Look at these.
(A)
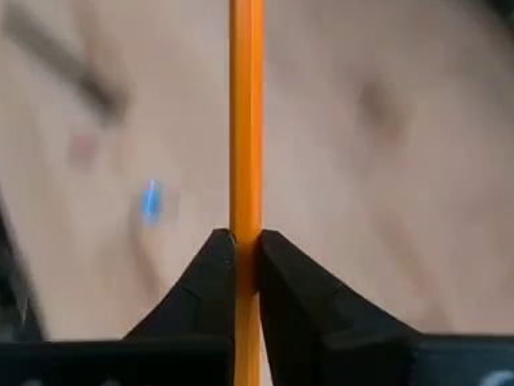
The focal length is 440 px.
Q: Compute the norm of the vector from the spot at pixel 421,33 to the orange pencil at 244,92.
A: 17.7 cm
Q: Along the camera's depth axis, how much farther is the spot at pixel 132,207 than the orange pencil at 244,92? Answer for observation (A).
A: 17.6 cm
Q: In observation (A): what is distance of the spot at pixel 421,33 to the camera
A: 23.5 cm
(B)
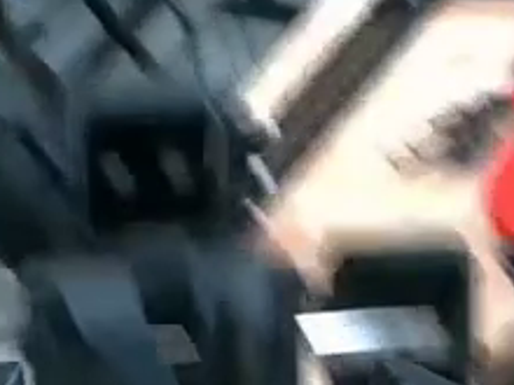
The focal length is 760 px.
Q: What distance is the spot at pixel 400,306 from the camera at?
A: 23.2 cm
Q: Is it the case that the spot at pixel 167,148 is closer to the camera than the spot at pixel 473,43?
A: yes
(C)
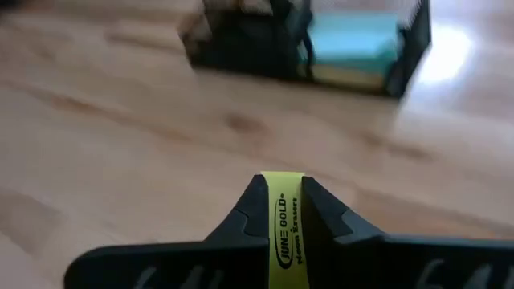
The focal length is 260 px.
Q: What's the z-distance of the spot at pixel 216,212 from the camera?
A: 17.8 cm
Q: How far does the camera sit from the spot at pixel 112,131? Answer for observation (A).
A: 27.9 cm
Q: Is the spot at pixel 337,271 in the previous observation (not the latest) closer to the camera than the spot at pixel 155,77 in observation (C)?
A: yes
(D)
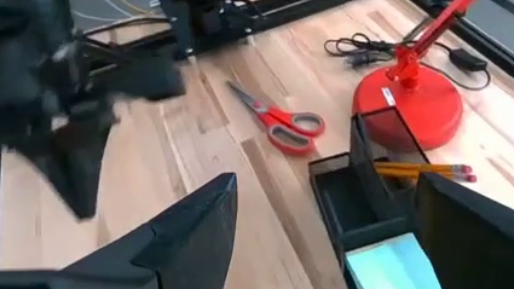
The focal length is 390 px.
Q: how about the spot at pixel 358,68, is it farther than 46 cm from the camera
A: yes
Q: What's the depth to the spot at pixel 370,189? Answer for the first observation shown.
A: 23.5 cm
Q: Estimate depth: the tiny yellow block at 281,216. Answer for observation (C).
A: 8.9 cm
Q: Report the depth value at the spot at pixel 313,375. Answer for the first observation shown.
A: 6.4 cm
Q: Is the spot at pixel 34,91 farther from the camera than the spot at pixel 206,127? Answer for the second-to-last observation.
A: yes
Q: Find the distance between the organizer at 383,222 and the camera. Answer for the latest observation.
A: 39.6 cm
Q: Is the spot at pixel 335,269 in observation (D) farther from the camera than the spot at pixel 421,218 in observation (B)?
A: no
